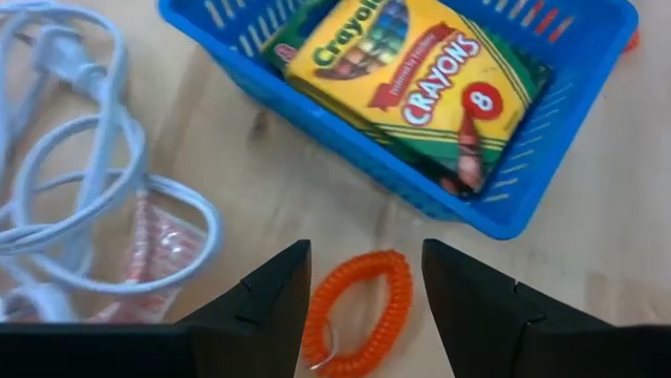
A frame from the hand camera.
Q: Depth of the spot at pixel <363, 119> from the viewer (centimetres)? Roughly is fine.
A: Around 14 centimetres
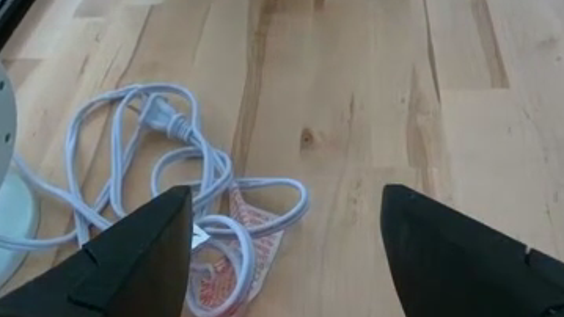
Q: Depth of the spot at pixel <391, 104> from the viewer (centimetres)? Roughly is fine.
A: Around 34 centimetres
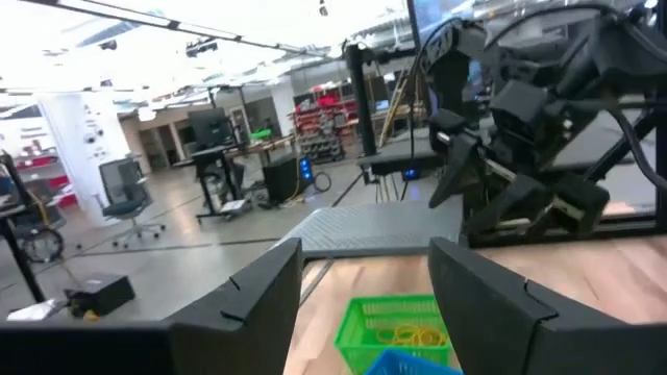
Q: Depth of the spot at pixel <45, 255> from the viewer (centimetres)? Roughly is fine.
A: Around 274 centimetres
